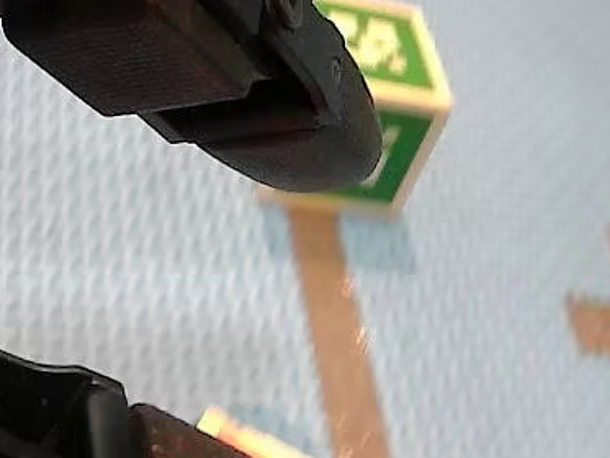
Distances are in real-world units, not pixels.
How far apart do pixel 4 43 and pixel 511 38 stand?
0.147m

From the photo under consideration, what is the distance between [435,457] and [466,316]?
0.122ft

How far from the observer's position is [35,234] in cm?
20.7

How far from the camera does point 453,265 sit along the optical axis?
238mm

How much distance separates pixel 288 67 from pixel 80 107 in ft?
0.378

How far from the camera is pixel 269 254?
0.223 metres

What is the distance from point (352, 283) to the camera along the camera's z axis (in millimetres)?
225

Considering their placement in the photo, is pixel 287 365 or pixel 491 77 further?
pixel 491 77

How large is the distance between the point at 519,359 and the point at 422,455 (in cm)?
3.7

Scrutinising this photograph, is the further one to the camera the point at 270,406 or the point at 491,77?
the point at 491,77

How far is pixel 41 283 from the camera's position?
200mm

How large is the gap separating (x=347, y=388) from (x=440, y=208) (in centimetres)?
5.9

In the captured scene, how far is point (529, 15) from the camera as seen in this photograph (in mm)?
329

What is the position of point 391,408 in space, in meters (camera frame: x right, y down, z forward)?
(0.016, 0.033, 0.207)

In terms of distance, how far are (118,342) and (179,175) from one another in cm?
4.6

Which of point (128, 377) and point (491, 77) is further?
point (491, 77)

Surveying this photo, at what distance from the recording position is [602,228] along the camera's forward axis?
0.267 meters

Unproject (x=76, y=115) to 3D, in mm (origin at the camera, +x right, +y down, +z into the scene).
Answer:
(-48, -24, 233)

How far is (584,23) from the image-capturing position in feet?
1.112

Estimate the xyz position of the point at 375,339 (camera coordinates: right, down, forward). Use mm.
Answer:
(14, 21, 217)

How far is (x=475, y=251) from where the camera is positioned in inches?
9.61
